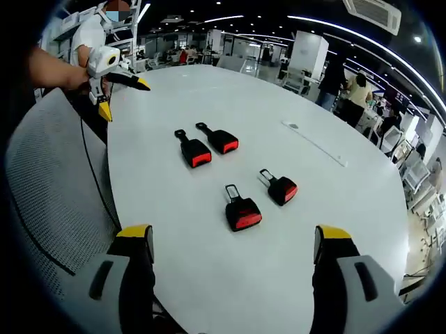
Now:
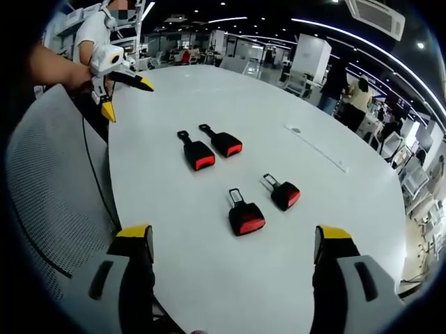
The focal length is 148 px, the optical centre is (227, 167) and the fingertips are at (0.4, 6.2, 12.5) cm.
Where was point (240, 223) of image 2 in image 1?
[237, 218]
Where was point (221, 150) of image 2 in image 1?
[218, 147]
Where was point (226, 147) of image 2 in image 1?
[222, 144]
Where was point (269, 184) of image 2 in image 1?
[265, 179]
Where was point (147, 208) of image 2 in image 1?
[145, 206]
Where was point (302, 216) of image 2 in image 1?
[300, 211]
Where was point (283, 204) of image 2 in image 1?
[280, 199]
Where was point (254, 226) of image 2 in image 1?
[250, 221]
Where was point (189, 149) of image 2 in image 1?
[186, 147]
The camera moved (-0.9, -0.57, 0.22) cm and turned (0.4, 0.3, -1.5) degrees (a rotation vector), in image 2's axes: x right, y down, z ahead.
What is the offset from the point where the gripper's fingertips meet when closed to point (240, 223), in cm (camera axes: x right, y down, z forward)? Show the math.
In image 1: (237, 218)
Lens distortion: small
Corrected for the turn = (237, 218) rotated by (-0.4, -0.3, 1.5) degrees = (235, 219)
Disparity in x = 235 − 240 = -5 px, too small to triangulate
Depth by eye ≈ 22.3 cm
Right of the camera ≈ 2.2 cm
Down from the camera ≈ 9.0 cm
Offset = (right, down, depth) − fingertips = (2.2, 9.0, 22.3) − (0.4, 6.2, 12.5) = (1.8, 2.8, 9.8) cm
Would closing now pinch that exact spot? no
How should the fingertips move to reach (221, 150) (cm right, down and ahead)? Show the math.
In image 1: (218, 147)
Lens distortion: small
Corrected for the turn = (218, 147) rotated by (-0.4, -0.3, 1.5) degrees = (218, 148)
Disparity in x = 218 − 221 = -3 px, too small to triangulate
Depth by eye ≈ 35.7 cm
Right of the camera ≈ -1.2 cm
Down from the camera ≈ -4.1 cm
Offset = (right, down, depth) − fingertips = (-1.2, -4.1, 35.7) − (0.4, 6.2, 12.5) = (-1.6, -10.3, 23.2) cm
Would closing now pinch that exact spot? no
